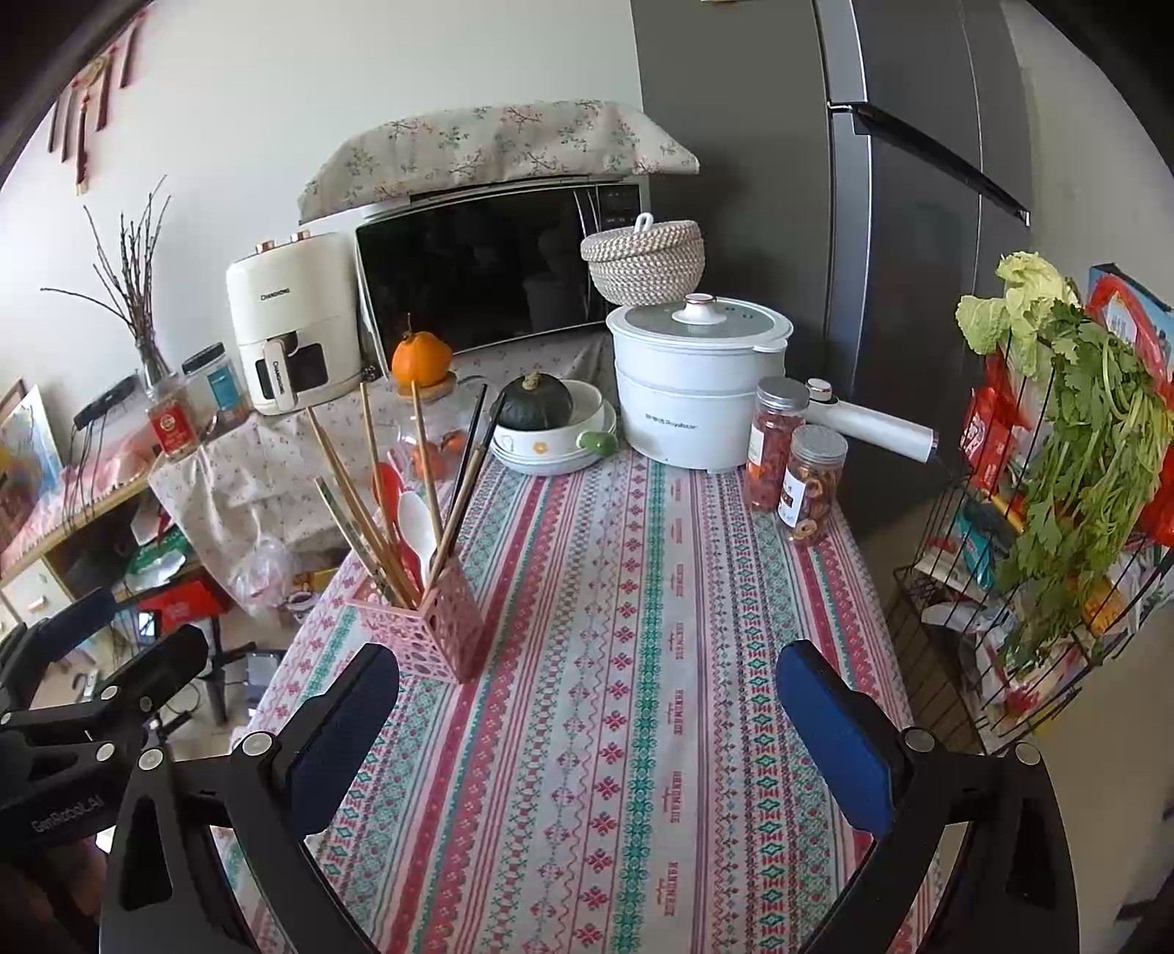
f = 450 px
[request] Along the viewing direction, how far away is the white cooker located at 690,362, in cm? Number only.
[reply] 45.6
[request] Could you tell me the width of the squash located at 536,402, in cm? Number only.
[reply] 9.0
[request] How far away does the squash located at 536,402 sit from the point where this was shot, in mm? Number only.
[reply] 542
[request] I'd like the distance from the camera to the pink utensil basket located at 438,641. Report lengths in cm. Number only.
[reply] 32.2
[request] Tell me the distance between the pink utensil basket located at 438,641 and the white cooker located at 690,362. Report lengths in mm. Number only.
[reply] 367
